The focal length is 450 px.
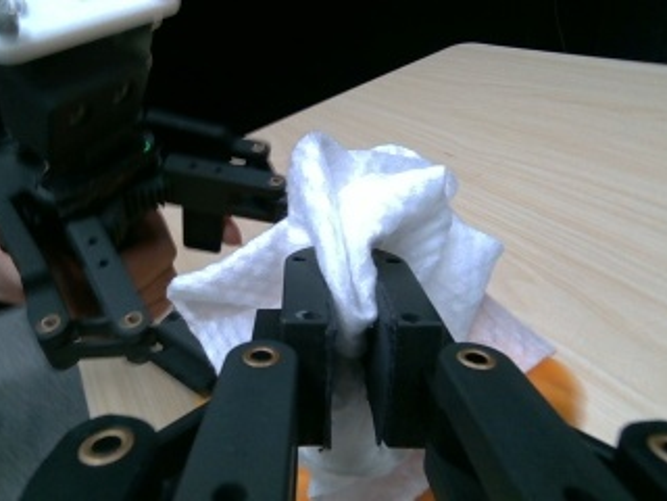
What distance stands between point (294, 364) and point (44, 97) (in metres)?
0.121

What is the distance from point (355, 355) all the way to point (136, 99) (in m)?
0.132

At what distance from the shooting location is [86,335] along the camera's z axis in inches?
4.86

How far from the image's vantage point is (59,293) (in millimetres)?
128

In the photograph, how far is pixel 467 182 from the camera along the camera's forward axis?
1.222ft

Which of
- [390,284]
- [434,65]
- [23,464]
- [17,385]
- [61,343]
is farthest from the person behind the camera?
[17,385]

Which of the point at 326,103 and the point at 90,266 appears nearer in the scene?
the point at 90,266

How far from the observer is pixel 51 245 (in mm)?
144

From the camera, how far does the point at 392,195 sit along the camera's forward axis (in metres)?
0.099

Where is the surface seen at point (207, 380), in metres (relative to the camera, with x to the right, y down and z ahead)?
(-0.038, 0.039, 0.132)

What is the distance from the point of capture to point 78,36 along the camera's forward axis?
131mm

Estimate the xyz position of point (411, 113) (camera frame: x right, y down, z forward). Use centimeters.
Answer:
(8.3, -14.7, 49.5)

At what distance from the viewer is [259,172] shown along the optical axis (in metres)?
0.186

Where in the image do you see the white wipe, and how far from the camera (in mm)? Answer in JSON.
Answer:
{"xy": [376, 224], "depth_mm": 98}

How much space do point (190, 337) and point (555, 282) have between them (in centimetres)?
22.2

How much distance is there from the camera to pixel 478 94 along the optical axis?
50.4 cm

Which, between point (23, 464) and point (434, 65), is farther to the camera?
point (23, 464)

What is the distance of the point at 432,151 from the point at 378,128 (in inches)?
3.24
